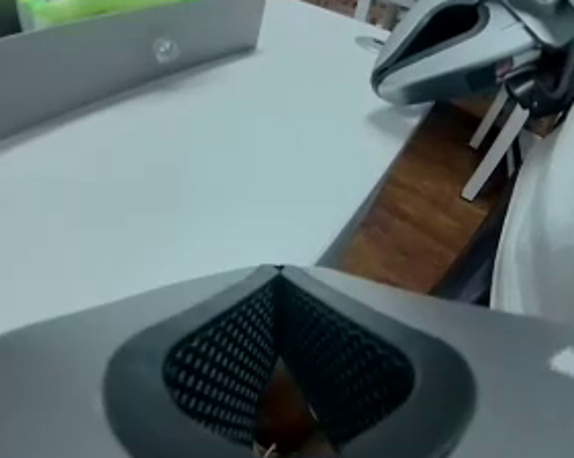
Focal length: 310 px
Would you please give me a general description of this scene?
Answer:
A wrist or hand-held camera looks past its gripper's dark jaws at a white tabletop with a grey-sided container on it. Another gripper-like device is visible beyond the table's edge. Part of a brown, wood-look floor and some pale furniture legs can also be seen.
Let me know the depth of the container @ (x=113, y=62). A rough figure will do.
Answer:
6 inches.
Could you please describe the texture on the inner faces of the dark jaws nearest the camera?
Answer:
The inner faces have a dark, mesh-like pattern of small, regularly repeated marks.
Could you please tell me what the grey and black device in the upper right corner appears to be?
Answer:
Another robotic or hand-held gripper
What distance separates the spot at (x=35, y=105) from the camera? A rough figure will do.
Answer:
5 inches.
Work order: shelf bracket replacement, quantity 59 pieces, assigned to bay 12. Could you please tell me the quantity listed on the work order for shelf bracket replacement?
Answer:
The listed quantity is 59 pieces.
